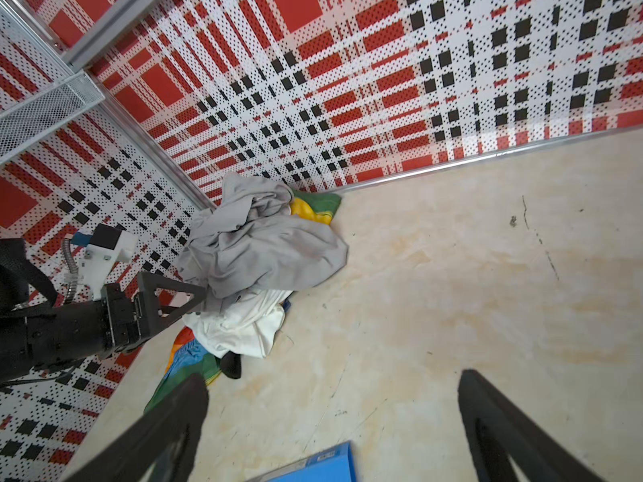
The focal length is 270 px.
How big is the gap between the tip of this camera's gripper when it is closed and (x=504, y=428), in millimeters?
51

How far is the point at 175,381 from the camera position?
477 mm

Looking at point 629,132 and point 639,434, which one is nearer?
point 639,434

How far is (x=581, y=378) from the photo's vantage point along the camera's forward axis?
0.249 metres

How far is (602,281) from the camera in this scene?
0.286 metres

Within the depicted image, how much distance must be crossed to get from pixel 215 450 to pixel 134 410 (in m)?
0.231

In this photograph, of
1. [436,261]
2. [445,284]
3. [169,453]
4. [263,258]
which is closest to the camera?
[169,453]

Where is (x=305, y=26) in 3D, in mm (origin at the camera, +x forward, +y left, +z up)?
(455, 26, 344)

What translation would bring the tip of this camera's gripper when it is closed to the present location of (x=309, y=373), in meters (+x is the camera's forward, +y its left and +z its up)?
(0.297, 0.019, -0.129)

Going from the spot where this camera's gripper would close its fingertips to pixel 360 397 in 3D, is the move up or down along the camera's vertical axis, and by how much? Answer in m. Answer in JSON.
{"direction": "down", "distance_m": 0.134}

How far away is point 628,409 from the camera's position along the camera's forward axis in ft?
0.732

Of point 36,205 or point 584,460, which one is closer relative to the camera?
point 584,460

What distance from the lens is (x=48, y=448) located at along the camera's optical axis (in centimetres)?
55.6

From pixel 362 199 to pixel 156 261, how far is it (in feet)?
1.895

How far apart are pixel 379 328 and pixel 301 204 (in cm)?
29.7

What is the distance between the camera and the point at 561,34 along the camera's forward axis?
37.1 centimetres

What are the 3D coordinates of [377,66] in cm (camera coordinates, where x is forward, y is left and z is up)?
(47.4, -10.2, 29.4)

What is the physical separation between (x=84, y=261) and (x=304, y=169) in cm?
47.4

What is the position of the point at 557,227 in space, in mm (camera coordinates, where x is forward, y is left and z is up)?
(346, -318, 18)

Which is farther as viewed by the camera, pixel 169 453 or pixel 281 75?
pixel 281 75

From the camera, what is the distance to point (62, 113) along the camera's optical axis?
1.864ft

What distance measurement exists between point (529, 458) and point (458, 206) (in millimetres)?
440

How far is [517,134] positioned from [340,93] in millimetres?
344

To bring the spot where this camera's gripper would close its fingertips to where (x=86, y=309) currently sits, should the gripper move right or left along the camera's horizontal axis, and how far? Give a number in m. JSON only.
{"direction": "left", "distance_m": 0.255}

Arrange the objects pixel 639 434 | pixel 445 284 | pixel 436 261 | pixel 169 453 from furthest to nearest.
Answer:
pixel 436 261 → pixel 445 284 → pixel 639 434 → pixel 169 453

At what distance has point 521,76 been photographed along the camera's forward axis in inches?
16.70

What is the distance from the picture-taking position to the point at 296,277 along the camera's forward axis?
456mm
